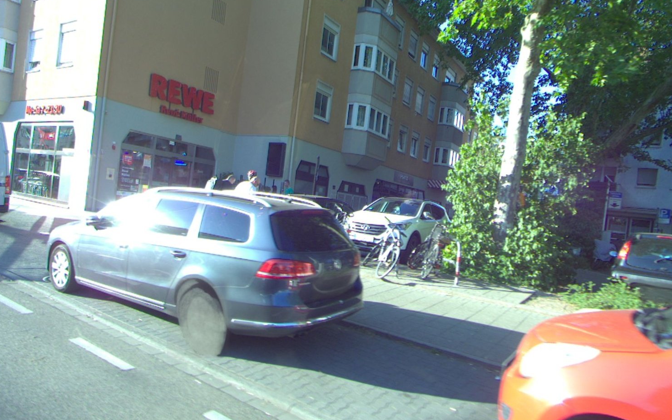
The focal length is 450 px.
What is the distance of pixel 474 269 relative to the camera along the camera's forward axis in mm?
9378

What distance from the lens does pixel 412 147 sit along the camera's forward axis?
29.3 meters

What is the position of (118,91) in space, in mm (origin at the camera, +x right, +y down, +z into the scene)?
(-7463, -3930, 15116)

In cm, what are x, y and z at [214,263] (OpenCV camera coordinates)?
(-116, 49, 423)

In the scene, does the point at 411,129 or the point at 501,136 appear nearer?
the point at 501,136

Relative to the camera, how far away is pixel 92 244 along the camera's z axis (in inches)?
208

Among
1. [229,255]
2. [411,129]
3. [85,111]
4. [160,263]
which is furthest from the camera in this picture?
[411,129]

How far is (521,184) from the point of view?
9.98 meters

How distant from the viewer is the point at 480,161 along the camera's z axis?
11.5 metres

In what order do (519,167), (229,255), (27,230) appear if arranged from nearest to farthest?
(229,255), (519,167), (27,230)

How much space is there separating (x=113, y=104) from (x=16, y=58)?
6.72 meters

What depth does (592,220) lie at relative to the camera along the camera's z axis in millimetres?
20411

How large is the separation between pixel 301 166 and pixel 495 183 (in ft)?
33.6

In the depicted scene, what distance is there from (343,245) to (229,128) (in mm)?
16047

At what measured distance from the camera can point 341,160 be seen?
22.0 meters

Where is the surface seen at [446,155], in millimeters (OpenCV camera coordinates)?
(8038, -3851, 32987)

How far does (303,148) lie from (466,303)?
523 inches

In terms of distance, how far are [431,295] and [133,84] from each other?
13.1 meters

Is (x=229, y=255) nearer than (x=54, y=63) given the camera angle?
Yes

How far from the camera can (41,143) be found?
18430 millimetres

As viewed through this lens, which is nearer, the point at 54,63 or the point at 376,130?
the point at 54,63

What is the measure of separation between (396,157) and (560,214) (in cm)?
1568

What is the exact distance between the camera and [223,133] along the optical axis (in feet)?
63.4
